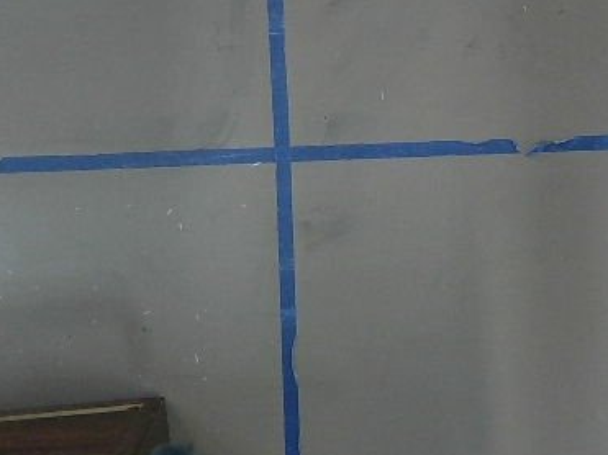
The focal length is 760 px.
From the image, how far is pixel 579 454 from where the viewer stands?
1.703ft

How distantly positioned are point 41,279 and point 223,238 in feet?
0.382

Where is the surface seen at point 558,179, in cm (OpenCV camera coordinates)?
(16.8, -3.2, 49.3)

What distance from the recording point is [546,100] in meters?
0.485

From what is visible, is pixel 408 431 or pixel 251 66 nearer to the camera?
pixel 251 66

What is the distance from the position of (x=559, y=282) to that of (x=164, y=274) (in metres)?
0.260

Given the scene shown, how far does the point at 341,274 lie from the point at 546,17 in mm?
215

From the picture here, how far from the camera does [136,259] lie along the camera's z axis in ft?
1.630

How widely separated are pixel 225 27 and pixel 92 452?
26.3 cm

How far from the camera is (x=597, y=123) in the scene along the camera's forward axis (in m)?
0.488

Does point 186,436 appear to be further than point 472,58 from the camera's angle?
Yes

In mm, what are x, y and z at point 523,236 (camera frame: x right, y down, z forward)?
(146, 6, 498)

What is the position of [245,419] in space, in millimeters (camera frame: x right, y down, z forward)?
(-38, 126, 512)

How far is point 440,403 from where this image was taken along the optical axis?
0.513m

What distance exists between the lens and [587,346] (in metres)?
0.509

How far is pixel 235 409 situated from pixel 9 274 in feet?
0.549

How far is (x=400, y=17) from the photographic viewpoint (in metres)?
0.477

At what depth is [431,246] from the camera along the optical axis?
19.60 inches

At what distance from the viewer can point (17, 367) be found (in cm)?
50.5

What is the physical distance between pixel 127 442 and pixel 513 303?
0.841ft
